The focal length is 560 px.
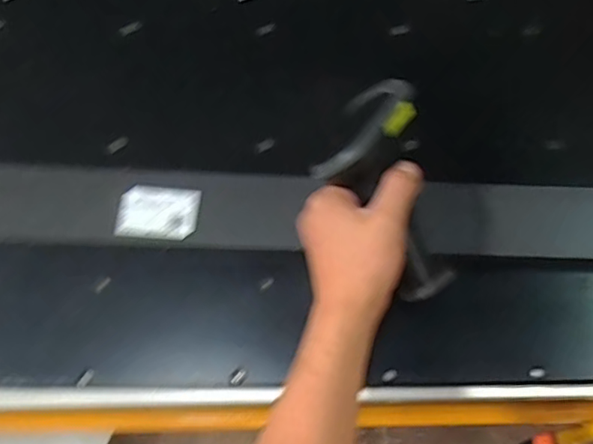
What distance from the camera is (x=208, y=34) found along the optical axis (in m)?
0.60

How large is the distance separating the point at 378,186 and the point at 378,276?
0.07m

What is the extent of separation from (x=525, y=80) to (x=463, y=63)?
0.221 ft

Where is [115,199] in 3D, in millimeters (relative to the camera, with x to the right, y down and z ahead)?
(-159, -19, 498)

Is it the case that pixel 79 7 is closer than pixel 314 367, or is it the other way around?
pixel 314 367

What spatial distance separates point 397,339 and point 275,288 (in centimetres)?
11.5

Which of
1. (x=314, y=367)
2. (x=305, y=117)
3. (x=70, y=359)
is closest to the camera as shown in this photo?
(x=314, y=367)

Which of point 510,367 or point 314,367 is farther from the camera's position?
point 510,367

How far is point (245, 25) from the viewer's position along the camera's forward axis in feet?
2.01

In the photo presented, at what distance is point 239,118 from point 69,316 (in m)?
0.25

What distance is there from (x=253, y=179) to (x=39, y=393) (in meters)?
0.25

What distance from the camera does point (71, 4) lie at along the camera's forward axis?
2.052 feet

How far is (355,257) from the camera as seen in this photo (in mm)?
404

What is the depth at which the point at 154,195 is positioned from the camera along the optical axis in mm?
501

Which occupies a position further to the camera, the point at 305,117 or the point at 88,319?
the point at 305,117

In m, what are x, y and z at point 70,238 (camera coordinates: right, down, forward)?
(-0.195, 0.015, 0.488)

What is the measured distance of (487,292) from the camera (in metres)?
0.48

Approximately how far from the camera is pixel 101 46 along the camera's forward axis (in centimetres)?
61.1

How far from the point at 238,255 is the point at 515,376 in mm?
257

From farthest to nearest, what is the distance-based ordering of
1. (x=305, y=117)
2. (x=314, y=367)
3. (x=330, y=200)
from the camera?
(x=305, y=117) > (x=330, y=200) > (x=314, y=367)

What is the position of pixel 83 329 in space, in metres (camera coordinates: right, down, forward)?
(-0.181, 0.093, 0.477)

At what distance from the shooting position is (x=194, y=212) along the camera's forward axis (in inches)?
19.47

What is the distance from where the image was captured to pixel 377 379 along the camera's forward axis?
0.46 m
